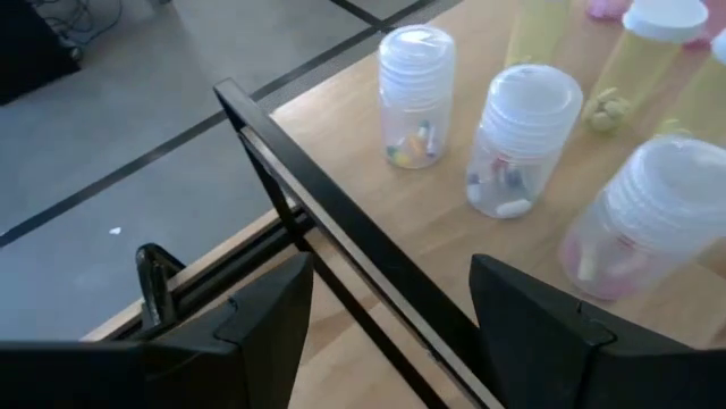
**Question:** To blur out the white cap located at (664, 21) for privacy, which half of the image should I blur, left or right?
**Answer:** Right.

**Question:** Coming at the white cap located at (664, 21) from the side nearest the gripper: is that from the left or right in the image?
**Answer:** Left.

**Question:** In top-left-origin pixel coordinates, would checking whether the y of the white cap located at (664, 21) exceeds the y of the pale yellow medicine bottle located at (694, 117) return true?
**Answer:** No.

